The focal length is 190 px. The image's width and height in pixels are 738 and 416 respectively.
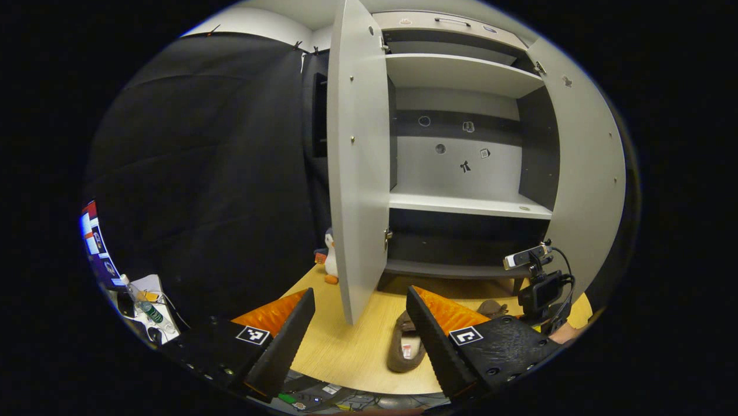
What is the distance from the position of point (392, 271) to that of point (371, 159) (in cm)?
31.1

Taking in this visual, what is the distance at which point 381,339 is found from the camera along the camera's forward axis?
0.325 metres

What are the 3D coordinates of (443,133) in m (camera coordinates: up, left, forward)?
(0.289, -0.255, 0.562)

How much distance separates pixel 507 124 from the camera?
1.557ft

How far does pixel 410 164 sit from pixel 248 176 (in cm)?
63.6

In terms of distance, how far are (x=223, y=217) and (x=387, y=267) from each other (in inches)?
24.32

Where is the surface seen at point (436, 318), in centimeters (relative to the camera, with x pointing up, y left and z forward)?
(-7.6, -4.1, 9.0)

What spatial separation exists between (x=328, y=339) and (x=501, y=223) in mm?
699

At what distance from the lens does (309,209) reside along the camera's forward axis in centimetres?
92.9

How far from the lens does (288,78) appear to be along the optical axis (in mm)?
676

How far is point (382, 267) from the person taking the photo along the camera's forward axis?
41.9cm

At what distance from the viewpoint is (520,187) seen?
1.681 feet

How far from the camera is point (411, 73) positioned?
0.423m

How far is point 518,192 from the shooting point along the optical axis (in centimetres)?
52.7

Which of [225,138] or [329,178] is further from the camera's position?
[225,138]

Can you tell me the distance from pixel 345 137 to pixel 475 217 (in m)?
0.596

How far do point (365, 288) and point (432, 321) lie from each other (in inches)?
9.32

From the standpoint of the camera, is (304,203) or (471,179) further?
(304,203)

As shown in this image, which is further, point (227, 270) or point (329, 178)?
point (227, 270)

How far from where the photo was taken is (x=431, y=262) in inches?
18.34

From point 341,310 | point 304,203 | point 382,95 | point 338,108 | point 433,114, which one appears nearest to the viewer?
point 338,108

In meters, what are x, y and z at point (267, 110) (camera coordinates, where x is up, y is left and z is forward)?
(0.503, 0.458, 0.647)

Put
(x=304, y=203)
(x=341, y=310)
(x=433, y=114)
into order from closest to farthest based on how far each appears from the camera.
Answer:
(x=341, y=310) → (x=433, y=114) → (x=304, y=203)
